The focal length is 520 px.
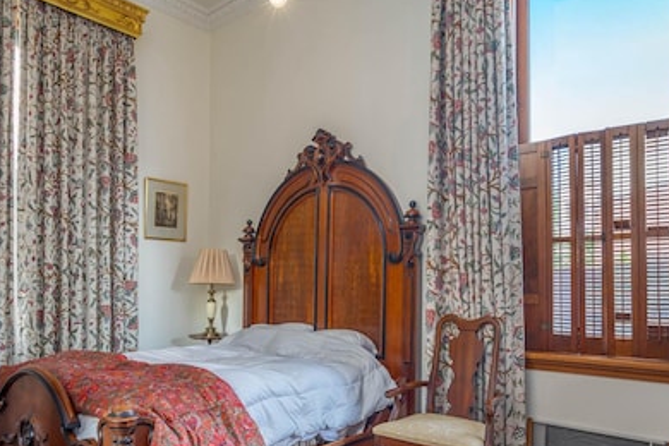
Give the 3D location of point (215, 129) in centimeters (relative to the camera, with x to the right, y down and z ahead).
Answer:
(-114, -87, 503)

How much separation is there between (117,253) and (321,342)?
6.06ft

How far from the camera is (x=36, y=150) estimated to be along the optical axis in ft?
12.0

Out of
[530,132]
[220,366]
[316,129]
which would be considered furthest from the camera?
[316,129]

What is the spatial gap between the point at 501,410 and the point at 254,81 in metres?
3.35

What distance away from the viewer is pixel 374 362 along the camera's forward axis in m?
3.25

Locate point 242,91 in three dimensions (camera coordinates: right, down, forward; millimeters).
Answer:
(-840, -1167, 4821)

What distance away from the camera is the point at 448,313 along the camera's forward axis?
10.4 ft

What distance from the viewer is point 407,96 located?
370 cm

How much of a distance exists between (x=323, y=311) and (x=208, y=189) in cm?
188

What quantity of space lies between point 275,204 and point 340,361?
1614 mm

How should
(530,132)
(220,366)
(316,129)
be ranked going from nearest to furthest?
(220,366) < (530,132) < (316,129)

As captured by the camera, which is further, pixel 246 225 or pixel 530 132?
pixel 246 225

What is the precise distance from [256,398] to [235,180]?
2.74 m

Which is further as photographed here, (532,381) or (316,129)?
(316,129)

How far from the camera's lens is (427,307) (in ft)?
11.0

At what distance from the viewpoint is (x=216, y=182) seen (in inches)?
195

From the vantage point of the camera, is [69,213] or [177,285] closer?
[69,213]

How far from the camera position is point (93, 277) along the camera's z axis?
3.88 metres

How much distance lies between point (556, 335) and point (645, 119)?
49.0 inches

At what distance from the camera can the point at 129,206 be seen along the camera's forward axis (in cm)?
421

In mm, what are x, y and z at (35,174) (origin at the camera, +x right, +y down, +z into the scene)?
(-2104, -338, 3607)

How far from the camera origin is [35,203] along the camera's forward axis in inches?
141
